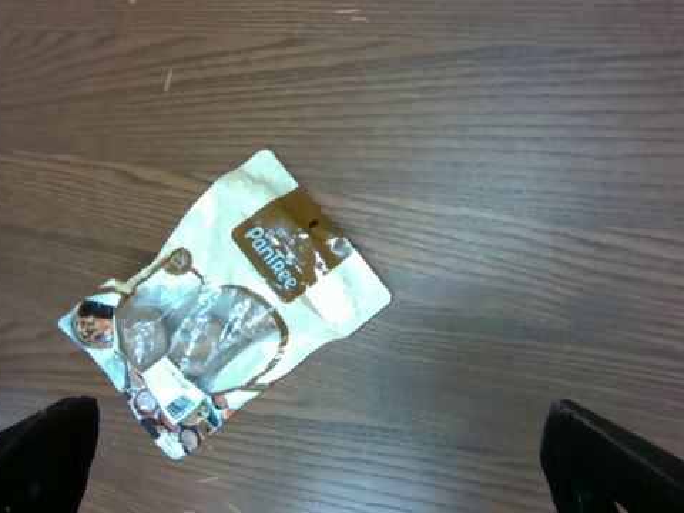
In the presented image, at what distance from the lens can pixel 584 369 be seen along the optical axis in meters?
0.32

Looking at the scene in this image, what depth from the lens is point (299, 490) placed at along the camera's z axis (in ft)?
1.17

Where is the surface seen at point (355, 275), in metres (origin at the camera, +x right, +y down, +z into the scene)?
(0.009, 0.014, 0.345)

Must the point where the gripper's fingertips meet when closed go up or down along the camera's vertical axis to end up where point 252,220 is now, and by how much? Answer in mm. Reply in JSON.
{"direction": "up", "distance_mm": 62}

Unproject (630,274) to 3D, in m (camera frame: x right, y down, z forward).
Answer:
(0.188, 0.012, 0.312)

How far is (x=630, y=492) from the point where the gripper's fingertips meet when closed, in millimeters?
54

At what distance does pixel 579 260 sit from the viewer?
1.047 feet

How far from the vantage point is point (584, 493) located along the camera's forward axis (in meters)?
0.08

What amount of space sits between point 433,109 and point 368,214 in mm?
91

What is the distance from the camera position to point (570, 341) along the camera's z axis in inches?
12.51

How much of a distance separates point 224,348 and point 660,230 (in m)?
0.31

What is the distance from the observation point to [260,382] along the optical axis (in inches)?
14.14

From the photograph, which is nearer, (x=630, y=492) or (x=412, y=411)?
(x=630, y=492)

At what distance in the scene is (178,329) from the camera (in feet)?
1.15

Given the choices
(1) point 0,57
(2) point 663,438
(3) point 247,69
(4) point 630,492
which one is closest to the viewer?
(4) point 630,492

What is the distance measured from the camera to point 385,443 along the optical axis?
34.3 cm

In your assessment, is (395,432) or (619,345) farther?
(395,432)

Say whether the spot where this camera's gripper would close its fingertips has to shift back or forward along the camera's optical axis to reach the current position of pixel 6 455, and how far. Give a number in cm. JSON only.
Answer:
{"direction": "back", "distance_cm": 2.8}

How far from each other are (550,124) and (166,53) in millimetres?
324

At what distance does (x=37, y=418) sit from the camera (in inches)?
3.03

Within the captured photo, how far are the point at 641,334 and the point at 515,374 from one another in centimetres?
8.3

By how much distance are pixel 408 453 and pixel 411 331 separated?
3.49 inches

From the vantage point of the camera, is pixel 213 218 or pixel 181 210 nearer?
pixel 213 218

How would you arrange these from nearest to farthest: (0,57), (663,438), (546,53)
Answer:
(663,438), (546,53), (0,57)

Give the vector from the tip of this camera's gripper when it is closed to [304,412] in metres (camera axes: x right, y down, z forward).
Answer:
(-0.024, 0.087, 0.263)

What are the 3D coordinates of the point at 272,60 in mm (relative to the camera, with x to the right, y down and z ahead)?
(-58, -162, 378)

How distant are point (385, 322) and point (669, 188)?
206 millimetres
